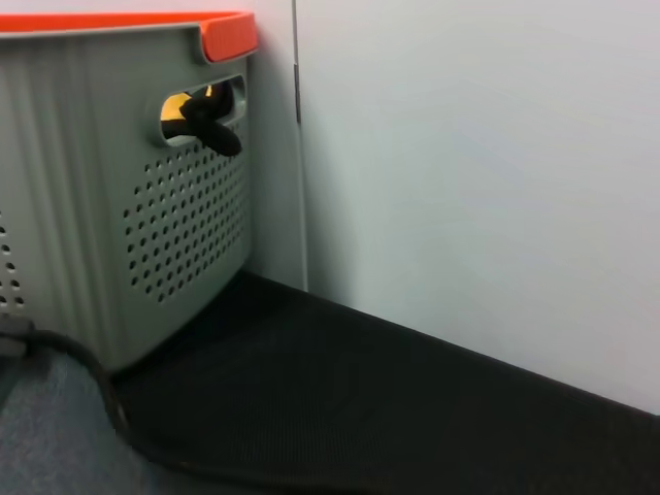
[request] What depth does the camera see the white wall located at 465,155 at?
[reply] 17.0 inches.
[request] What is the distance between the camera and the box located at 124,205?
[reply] 13.3 inches.
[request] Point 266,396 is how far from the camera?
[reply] 13.9 inches.
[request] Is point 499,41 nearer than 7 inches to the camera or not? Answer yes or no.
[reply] No.
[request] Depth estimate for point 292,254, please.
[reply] 21.6 inches.
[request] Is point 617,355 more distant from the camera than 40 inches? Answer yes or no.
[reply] No.
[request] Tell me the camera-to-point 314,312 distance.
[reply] 17.1 inches.
